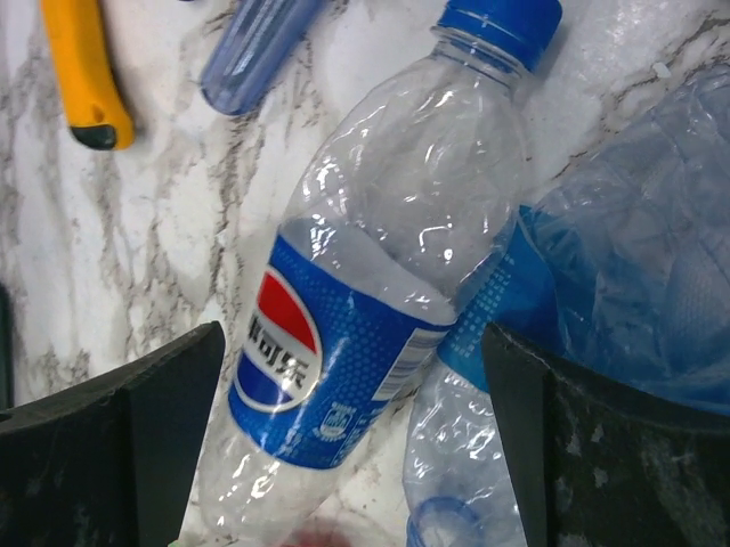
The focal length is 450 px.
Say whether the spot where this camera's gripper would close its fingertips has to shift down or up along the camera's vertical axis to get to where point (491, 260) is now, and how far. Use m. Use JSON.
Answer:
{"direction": "up", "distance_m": 0.025}

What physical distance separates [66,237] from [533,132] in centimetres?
30.3

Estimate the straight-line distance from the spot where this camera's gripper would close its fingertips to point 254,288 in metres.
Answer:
0.09

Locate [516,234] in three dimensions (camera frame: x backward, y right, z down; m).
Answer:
(-0.140, 0.046, -0.013)

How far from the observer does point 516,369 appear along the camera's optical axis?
0.12m

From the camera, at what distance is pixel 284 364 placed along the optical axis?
0.471 feet

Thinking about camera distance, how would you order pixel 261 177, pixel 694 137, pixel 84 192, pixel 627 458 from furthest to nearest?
pixel 84 192 > pixel 261 177 > pixel 694 137 > pixel 627 458

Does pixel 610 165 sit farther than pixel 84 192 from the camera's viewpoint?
No

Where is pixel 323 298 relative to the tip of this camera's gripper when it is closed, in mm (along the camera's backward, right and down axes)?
(15, -8, -13)

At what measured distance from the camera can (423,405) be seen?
0.601 feet

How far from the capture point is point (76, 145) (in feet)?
0.86

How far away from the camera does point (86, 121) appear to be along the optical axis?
213mm

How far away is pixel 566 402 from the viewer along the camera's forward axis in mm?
86

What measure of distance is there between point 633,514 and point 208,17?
22.0 cm

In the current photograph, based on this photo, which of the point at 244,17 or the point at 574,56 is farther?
the point at 244,17

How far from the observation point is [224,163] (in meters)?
0.21

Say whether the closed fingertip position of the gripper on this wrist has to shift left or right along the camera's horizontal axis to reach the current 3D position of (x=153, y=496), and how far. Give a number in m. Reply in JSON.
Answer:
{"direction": "left", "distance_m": 0.044}

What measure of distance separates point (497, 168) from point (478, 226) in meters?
0.02

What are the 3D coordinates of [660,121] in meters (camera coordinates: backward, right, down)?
(-0.123, 0.082, -0.043)

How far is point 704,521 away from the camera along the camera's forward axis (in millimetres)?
55

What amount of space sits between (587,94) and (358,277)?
0.284 feet

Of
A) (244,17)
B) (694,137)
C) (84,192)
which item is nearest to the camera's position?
(694,137)

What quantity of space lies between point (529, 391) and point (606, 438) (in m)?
0.03

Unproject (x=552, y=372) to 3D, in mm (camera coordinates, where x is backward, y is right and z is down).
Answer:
(-97, 40, 21)

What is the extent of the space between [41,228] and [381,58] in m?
0.29

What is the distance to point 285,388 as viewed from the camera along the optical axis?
144 millimetres

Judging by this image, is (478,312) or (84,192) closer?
(478,312)
